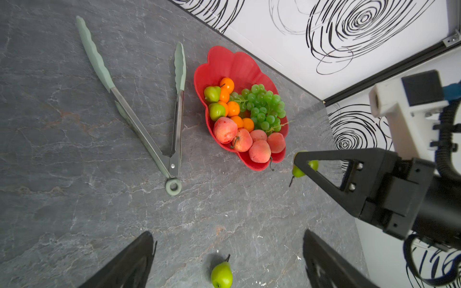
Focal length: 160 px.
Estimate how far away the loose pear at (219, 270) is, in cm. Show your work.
True size ≈ 2.9 cm
Endpoints: (211, 270), (231, 270)
Size in the image = 231 − 211 = 20 px
Depth = focal length × true size ÷ size in the image = 160 × 2.9 ÷ 20 = 23.2 cm
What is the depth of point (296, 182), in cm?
45.3
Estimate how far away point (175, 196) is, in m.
0.25
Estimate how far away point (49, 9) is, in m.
0.21
